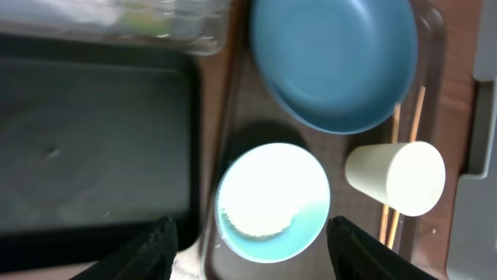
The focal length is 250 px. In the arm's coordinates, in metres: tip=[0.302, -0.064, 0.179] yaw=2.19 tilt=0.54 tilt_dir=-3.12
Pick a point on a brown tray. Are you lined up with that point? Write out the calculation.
Brown tray: at (259, 124)
Going straight down, the gripper lands at: (195, 169)
Offset right in the image ≈ 0.074 m
Offset up in the image ≈ 0.048 m
Image right, in the arm's axes = (cos(yaw), sin(yaw)) = (cos(2.19), sin(2.19)) = (-0.580, 0.814)
Image up, in the arm's axes = (-sin(yaw), cos(yaw)) = (-0.814, -0.580)
Move = offset right · image right + offset up · image up = 0.074 · (-0.580, 0.814) + 0.048 · (-0.814, -0.580) = (-0.082, 0.032) m
Goal = tip + move = (0.302, -0.064) + (-0.082, 0.032) = (0.220, -0.032) m
Length of the move = √((-0.082)² + 0.032²) = 0.088 m
Lined up (within 0.02 m)? 0.088 ≥ 0.02, so no
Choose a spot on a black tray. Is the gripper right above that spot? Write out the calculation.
Black tray: at (101, 101)
Going straight down, the gripper lands at: (195, 169)
Offset right in the image ≈ -0.089 m
Offset up in the image ≈ 0.067 m
Image right, in the arm's axes = (cos(yaw), sin(yaw)) = (cos(2.19), sin(2.19)) = (-0.580, 0.814)
Image up, in the arm's axes = (-sin(yaw), cos(yaw)) = (-0.814, -0.580)
Move = offset right · image right + offset up · image up = -0.089 · (-0.580, 0.814) + 0.067 · (-0.814, -0.580) = (-0.003, -0.111) m
Goal = tip + move = (0.302, -0.064) + (-0.003, -0.111) = (0.299, -0.175) m
Length of the move = √((-0.003)² + (-0.111)²) = 0.111 m
Lined up (within 0.02 m)? 0.111 ≥ 0.02, so no
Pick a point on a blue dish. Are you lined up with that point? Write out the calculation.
Blue dish: at (335, 46)
Going straight down, the gripper lands at: (195, 169)
Offset right in the image ≈ 0.173 m
Offset up in the image ≈ 0.148 m
Image right, in the arm's axes = (cos(yaw), sin(yaw)) = (cos(2.19), sin(2.19)) = (-0.580, 0.814)
Image up, in the arm's axes = (-sin(yaw), cos(yaw)) = (-0.814, -0.580)
Move = offset right · image right + offset up · image up = 0.173 · (-0.580, 0.814) + 0.148 · (-0.814, -0.580) = (-0.221, 0.055) m
Goal = tip + move = (0.302, -0.064) + (-0.221, 0.055) = (0.081, -0.009) m
Length of the move = √((-0.221)² + 0.055²) = 0.228 m
Lined up (within 0.02 m)? 0.228 ≥ 0.02, so no
